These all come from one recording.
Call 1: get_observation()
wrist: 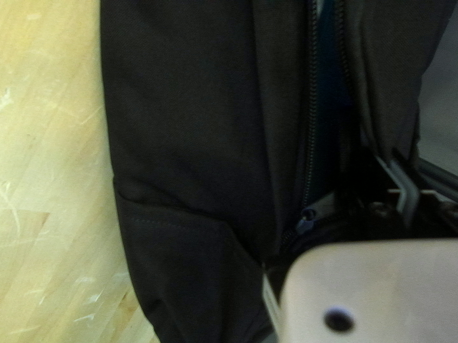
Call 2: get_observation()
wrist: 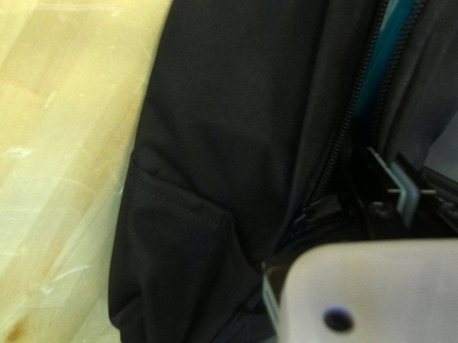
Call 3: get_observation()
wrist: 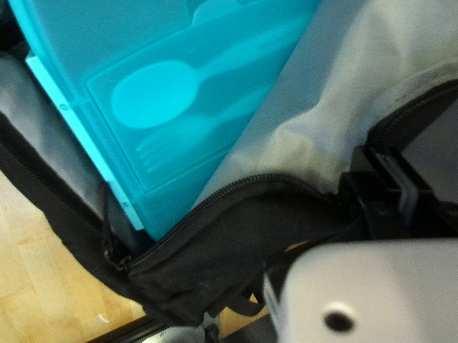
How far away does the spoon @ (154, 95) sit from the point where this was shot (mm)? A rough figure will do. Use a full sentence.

The distance between the camera and the spoon @ (154, 95) comes out to 194 millimeters.

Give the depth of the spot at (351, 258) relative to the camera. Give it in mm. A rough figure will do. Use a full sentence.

Looking through the camera, the spot at (351, 258) is about 85 millimeters away.

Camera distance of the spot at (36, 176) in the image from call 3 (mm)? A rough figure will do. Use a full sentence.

The depth of the spot at (36, 176) in the image from call 3 is 183 millimeters.

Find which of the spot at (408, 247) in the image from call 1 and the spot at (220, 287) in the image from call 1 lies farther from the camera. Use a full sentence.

Depth comparison of the spot at (408, 247) in the image from call 1 and the spot at (220, 287) in the image from call 1: the farther is the spot at (220, 287) in the image from call 1.

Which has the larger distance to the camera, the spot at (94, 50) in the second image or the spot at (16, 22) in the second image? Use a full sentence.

From the camera's viewpoint, the farther of the spot at (94, 50) in the second image and the spot at (16, 22) in the second image is the spot at (94, 50) in the second image.

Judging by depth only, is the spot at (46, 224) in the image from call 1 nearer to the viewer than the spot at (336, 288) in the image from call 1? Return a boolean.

false

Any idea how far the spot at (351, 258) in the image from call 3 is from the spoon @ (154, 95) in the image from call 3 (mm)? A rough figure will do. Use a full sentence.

In the real scene, the spot at (351, 258) in the image from call 3 and the spoon @ (154, 95) in the image from call 3 are separated by 148 millimeters, point to point.

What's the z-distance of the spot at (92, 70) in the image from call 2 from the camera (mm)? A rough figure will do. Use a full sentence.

The depth of the spot at (92, 70) in the image from call 2 is 194 millimeters.

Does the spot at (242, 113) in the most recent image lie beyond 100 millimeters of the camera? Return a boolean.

true

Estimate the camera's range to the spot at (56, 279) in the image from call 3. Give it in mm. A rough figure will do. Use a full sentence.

The spot at (56, 279) in the image from call 3 appears at a camera distance of 347 millimeters.

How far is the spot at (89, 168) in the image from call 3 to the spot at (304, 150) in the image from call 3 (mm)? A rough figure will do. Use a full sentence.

The spot at (89, 168) in the image from call 3 and the spot at (304, 150) in the image from call 3 are 128 millimeters apart.

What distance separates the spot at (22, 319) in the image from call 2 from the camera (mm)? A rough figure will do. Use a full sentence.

The estimated depth of the spot at (22, 319) in the image from call 2 from the camera is 249 millimeters.

